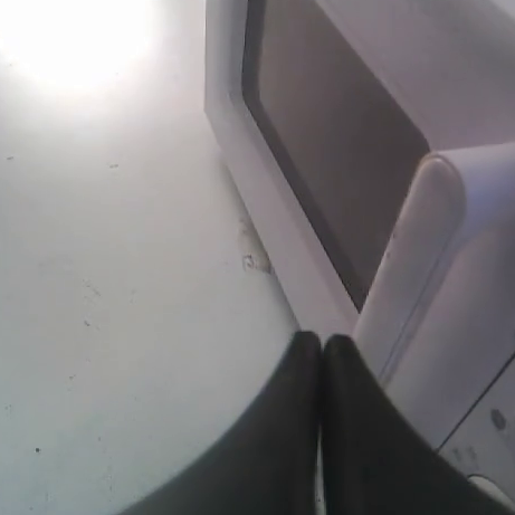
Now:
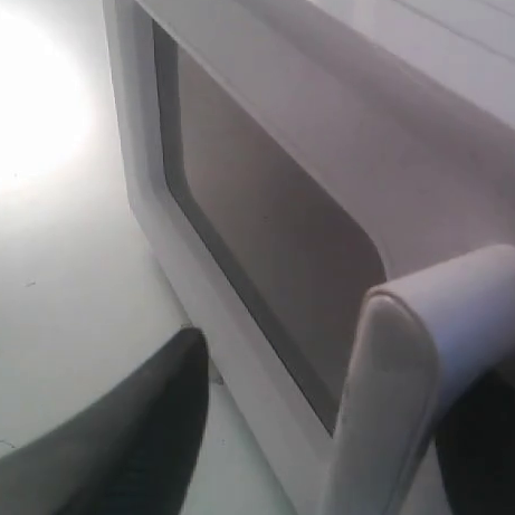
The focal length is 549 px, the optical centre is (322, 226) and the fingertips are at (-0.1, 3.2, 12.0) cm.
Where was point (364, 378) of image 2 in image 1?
[413, 216]
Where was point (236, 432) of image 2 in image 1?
[276, 308]
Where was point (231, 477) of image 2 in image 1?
[263, 336]
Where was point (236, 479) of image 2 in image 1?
[267, 338]
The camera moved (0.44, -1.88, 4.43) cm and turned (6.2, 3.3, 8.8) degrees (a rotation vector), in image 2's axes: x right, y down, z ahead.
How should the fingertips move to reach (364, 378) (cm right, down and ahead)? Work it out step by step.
In image 1: (413, 216)
Lens distortion: small
Corrected for the turn = (413, 216) rotated by (-6.2, -3.3, -8.8) degrees = (383, 264)
Parallax in y = 264 − 378 = -114 px
Pixels from centre = 264 − 226 = 38 px
Depth = (focal length × move down − pixels from centre × move ahead) / parallax = (549 × (-1.88) − 38 × 4.43) / (-114) = (-1032.12 − 168.34) / (-114) = -1200.46 / (-114) = 10.5 cm
Right of the camera = (x − centre x) × depth / focal length = (364 − 322) × 10.5 / 549 = 0.8 cm
Down from the camera = (y − centre y) × depth / focal length = (378 − 226) × 10.5 / 549 = 2.9 cm
Offset = (right, down, depth) − fingertips = (0.8, 2.9, 10.5) − (-0.1, 3.2, 12.0) = (0.9, -0.3, -1.5) cm
If I closed now, would that point be between the fingertips? yes
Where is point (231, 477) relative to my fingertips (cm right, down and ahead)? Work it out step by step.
In image 1: (263, 336)
Lens distortion: small
Corrected for the turn = (263, 336) rotated by (-6.2, -3.3, -8.8) degrees = (252, 411)
Parallax in y = 411 − 477 = -66 px
Pixels from centre = 411 − 226 = 185 px
Depth = (focal length × move down − pixels from centre × move ahead) / parallax = (549 × (-1.88) − 185 × 4.43) / (-66) = (-1032.12 − 819.55) / (-66) = -1851.67 / (-66) = 28.1 cm
Right of the camera = (x − centre x) × depth / focal length = (231 − 322) × 28.1 / 549 = -4.7 cm
Down from the camera = (y − centre y) × depth / focal length = (477 − 226) × 28.1 / 549 = 12.8 cm
Offset = (right, down, depth) − fingertips = (-4.7, 12.8, 28.1) − (-0.1, 3.2, 12.0) = (-4.6, 9.6, 16.1) cm
If I closed now, would that point be between the fingertips? no
